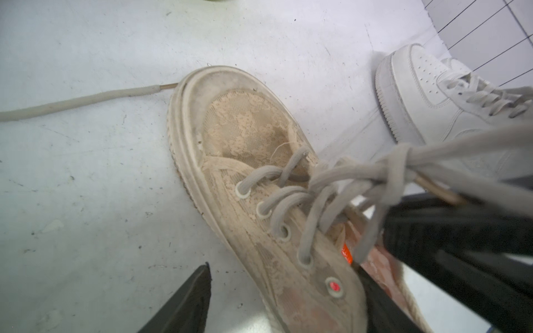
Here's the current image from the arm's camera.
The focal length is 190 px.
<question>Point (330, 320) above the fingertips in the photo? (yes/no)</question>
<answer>no</answer>
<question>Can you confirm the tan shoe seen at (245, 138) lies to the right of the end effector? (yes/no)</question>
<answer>no</answer>
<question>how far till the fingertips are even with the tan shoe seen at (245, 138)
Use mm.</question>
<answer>62</answer>
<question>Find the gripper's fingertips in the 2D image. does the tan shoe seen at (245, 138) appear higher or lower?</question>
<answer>higher</answer>
